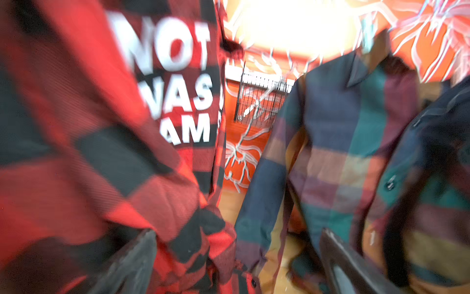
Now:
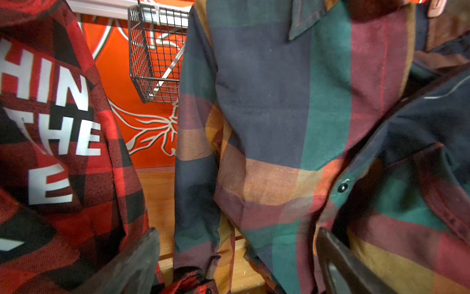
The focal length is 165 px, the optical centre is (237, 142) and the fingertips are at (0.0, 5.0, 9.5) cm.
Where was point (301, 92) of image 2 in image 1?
[353, 112]
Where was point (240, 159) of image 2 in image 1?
[308, 149]
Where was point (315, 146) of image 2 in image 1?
[360, 143]
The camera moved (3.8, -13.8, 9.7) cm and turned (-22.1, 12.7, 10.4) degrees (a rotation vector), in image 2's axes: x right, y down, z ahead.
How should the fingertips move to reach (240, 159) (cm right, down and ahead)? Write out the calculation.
Same point in image 1: (308, 149)
Lens distortion: small
Corrected for the turn = (308, 149) rotated by (22.1, -12.7, -10.4) degrees = (265, 75)
Disparity in y = 75 - 159 = -84 px
Pixels from centre = 75 - 142 = -67 px
Depth = (focal length * move down - pixels from centre * move ahead) / disparity = (165 * (-13.8) - (-67) * 9.7) / (-84) = (-2277 - (-649.9)) / (-84) = -1627.1 / (-84) = 19.4 cm
Right of the camera = (x - centre x) * depth / focal length = (240 - 237) * 19.4 / 165 = 0.4 cm
Down from the camera = (y - centre y) * depth / focal length = (159 - 142) * 19.4 / 165 = 2.0 cm
From the fingertips = (right, down, depth) - fingertips = (0.4, 2.0, 19.4) - (0.0, 5.0, 9.5) = (0.4, -3.0, 9.9) cm
Would the fingertips close on that exact spot? no
